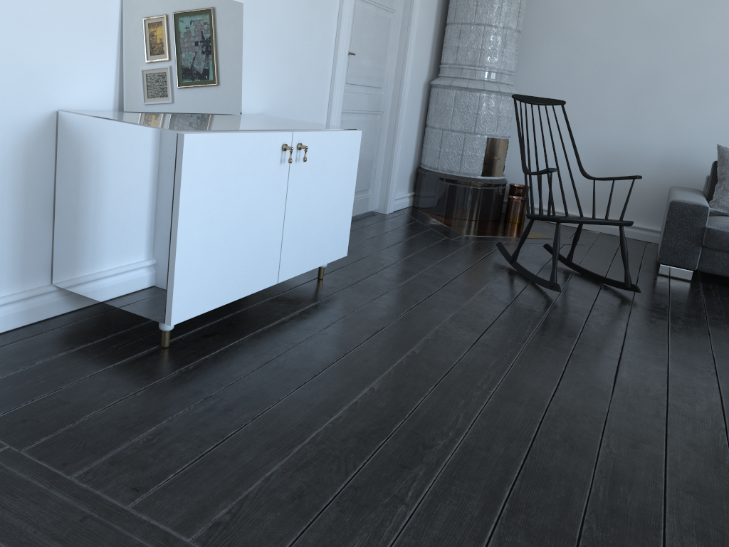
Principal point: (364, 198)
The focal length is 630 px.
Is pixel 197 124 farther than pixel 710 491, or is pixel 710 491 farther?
pixel 197 124

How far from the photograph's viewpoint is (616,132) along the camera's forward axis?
5024 millimetres

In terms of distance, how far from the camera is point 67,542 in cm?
121

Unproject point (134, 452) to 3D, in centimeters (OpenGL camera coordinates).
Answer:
(-56, -61, -152)

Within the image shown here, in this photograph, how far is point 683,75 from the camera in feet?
15.7

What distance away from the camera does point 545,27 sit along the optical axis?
5176 millimetres

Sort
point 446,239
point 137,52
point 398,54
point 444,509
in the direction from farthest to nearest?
point 398,54 > point 446,239 > point 137,52 > point 444,509

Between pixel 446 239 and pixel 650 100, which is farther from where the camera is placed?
pixel 650 100

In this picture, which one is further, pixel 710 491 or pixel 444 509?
pixel 710 491

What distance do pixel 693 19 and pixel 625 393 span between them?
3.60 m

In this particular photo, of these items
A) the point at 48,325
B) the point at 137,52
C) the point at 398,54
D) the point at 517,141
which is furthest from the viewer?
the point at 517,141

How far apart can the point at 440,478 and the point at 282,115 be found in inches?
86.4

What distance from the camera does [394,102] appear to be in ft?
15.4

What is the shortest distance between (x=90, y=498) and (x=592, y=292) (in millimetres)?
2732

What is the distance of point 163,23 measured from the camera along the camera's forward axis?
243 cm

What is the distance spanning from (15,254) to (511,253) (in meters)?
2.89

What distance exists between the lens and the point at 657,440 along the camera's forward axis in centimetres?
188

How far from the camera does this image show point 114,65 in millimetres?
2287

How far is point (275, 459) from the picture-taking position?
1.56m

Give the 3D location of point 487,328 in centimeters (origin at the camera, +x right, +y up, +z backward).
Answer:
(52, -55, -265)

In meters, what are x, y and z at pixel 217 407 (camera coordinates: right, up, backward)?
(-0.41, -0.59, -1.77)

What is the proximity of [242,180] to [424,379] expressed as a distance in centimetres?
92

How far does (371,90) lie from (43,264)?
2669mm
